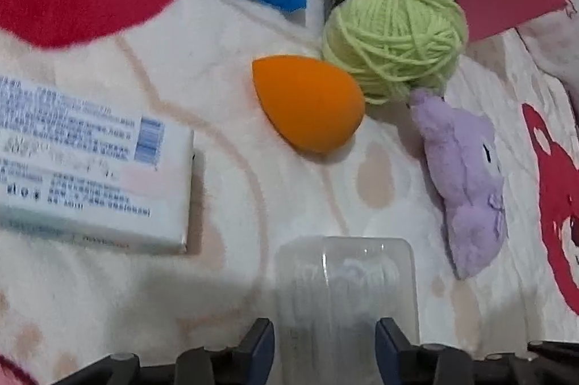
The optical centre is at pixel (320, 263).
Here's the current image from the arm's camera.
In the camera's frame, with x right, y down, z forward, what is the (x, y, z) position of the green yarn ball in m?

(0.036, -0.088, 0.178)

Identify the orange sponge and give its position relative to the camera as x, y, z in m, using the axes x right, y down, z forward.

(-0.003, -0.053, 0.170)

